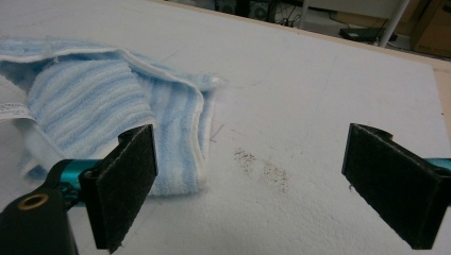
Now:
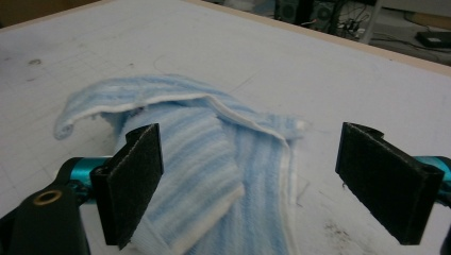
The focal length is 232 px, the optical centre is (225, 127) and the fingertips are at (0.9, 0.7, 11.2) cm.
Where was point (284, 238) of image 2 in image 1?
[193, 158]
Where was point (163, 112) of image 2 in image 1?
[74, 63]
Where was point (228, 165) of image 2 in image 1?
[138, 102]
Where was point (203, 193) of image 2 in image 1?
[114, 123]
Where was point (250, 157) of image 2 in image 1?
[168, 106]
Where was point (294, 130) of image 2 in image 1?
[208, 83]
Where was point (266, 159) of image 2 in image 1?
[182, 107]
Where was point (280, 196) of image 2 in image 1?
[191, 129]
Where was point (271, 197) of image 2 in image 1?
[185, 132]
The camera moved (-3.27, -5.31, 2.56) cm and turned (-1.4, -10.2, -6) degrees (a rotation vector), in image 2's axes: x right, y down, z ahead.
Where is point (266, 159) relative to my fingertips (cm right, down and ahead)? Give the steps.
Match in image 1: (182, 107)
Lens distortion: small
Without the rotation = (182, 107) rotated by (1.4, 10.2, 6) degrees = (226, 99)
Parallax in y = 99 - 159 = -60 px
Pixels from centre = 99 - 127 = -28 px
Depth = (focal length × move down - pixels from centre × move ahead) / parallax = (232 × (-5.31) - (-28) × 2.56) / (-60) = (-1231.92 - (-71.68)) / (-60) = -1160.24 / (-60) = 19.3 cm
Right of the camera = (x - centre x) × depth / focal length = (266 - 225) × 19.3 / 232 = 3.4 cm
Down from the camera = (y - centre y) × depth / focal length = (159 - 127) × 19.3 / 232 = 2.7 cm
From the fingertips = (right, down, depth) - fingertips = (3.4, 2.7, 19.3) - (0.9, 0.7, 11.2) = (2.5, 2.0, 8.1) cm
If I closed now, would that point be between the fingertips? no
